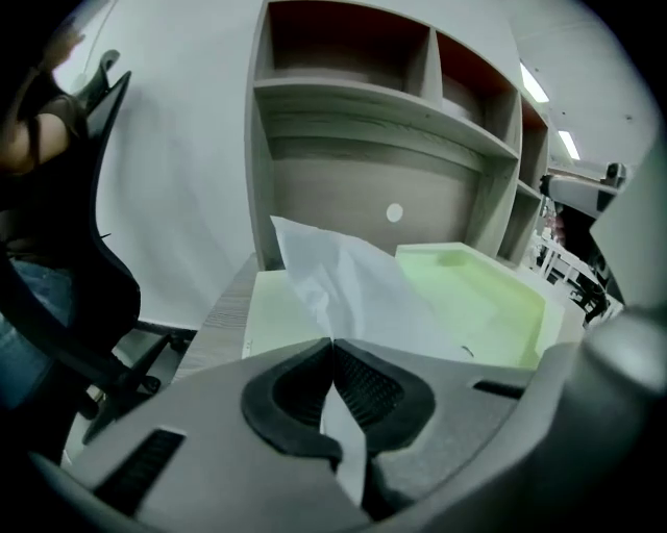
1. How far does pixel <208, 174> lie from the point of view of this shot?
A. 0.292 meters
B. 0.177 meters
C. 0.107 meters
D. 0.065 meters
A.
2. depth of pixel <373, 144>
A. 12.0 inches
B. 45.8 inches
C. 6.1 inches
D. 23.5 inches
A.
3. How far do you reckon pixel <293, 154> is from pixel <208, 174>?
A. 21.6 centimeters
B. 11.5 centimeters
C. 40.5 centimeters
A.
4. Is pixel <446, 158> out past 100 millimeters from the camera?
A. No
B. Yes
B.
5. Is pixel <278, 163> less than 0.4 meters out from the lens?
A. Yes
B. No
A.
